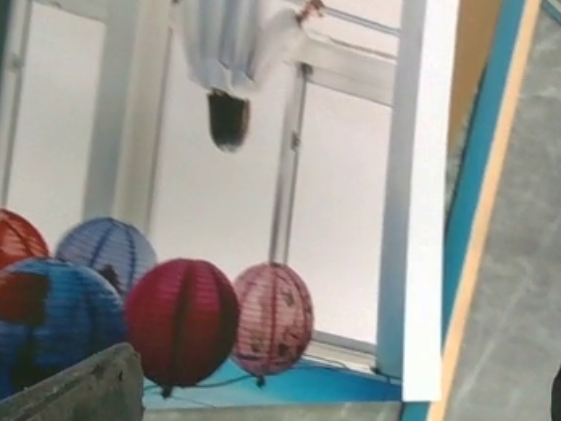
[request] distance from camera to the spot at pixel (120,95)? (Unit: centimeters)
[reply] 33.0
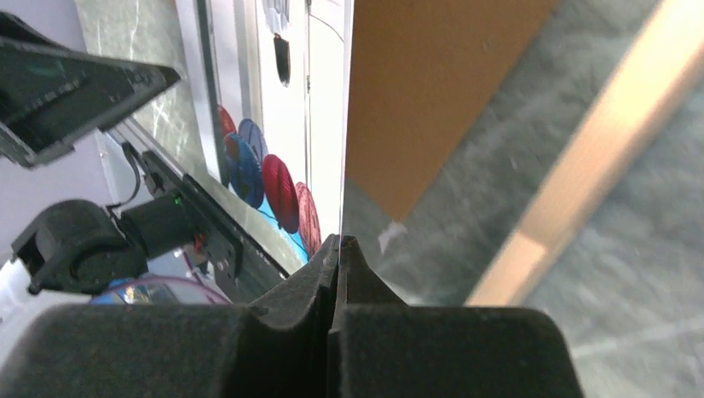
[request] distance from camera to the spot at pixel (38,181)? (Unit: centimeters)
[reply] 58.1
